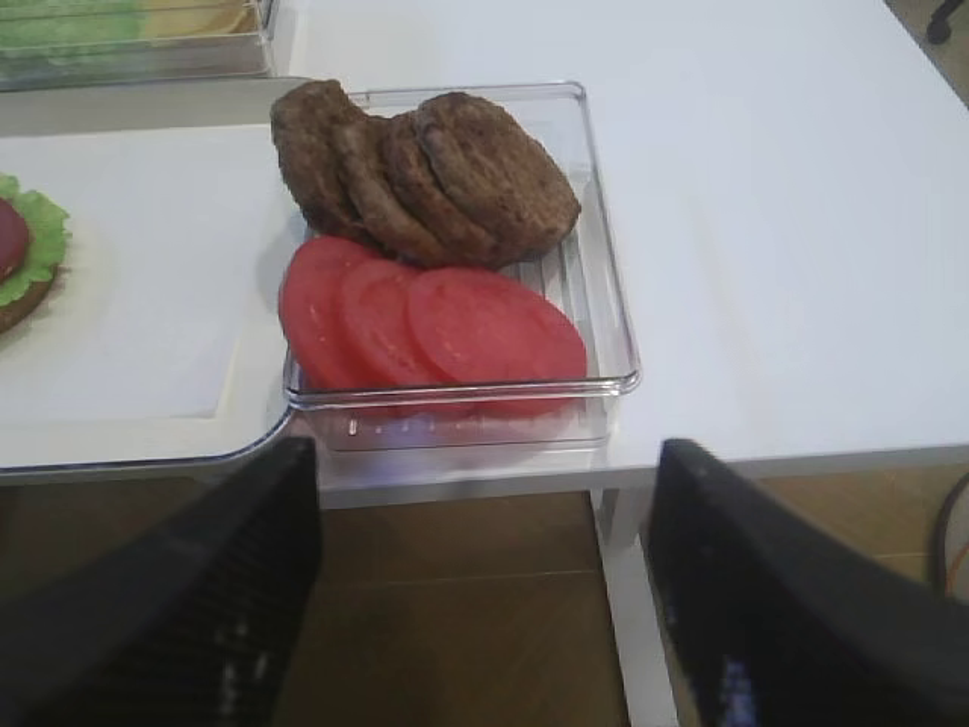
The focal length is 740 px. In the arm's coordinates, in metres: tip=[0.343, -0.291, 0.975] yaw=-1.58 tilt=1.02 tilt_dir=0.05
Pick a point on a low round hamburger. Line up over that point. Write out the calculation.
Low round hamburger: at (18, 258)
Going straight down, the gripper lands at: (530, 699)
Gap right in the image ≈ -0.227 m
Gap up in the image ≈ 0.184 m
Image right, in the arm's axes = (cos(yaw), sin(yaw)) = (cos(-1.58), sin(-1.58)) = (-0.009, -1.000)
Image up, in the arm's axes = (-sin(yaw), cos(yaw)) = (1.000, -0.009)
Move = gap right · image right + gap up · image up = -0.227 · (-0.009, -1.000) + 0.184 · (1.000, -0.009) = (0.186, 0.225) m
New position = tip + move = (0.343, -0.291) + (0.186, 0.225) = (0.529, -0.066) m
Distance to move = √(0.186² + 0.225²) = 0.292 m
Already lined up (within 0.02 m)? 0.292 ≥ 0.02, so no
